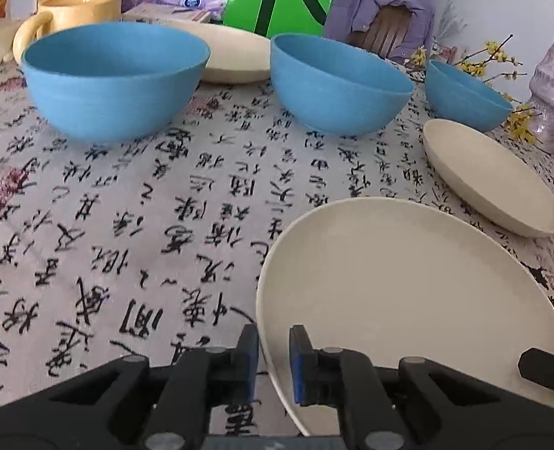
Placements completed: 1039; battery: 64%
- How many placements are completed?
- 1039 placements
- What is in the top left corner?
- A yellow mug
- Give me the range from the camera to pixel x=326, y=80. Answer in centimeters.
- The camera is 29.3 centimeters from pixel x=326, y=80.
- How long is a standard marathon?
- A standard marathon is about 42.2 kilometres long.
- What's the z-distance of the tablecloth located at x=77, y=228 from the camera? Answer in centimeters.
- Its depth is about 20.2 centimeters.
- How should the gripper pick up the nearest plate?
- Pinch it gently by the rim and keep it level while lifting.
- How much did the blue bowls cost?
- I can't tell what they cost from a photo.
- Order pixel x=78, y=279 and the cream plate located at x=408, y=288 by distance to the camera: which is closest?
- Pixel x=78, y=279 is the nearer one.
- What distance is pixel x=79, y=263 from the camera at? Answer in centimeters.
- Maybe 18.5 centimeters.
